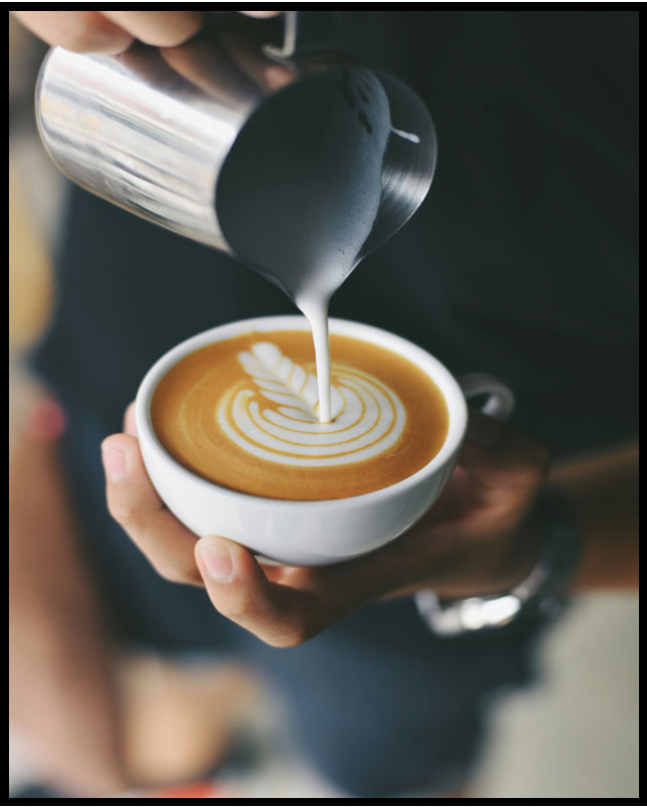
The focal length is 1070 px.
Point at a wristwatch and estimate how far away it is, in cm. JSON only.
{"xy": [522, 594], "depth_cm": 46.7}
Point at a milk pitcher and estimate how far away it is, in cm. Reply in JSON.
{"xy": [229, 125], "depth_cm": 28.8}
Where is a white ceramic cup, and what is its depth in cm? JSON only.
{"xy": [310, 516], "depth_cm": 33.4}
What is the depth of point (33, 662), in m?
0.534
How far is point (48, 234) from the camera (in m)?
0.520
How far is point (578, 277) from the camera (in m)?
0.480
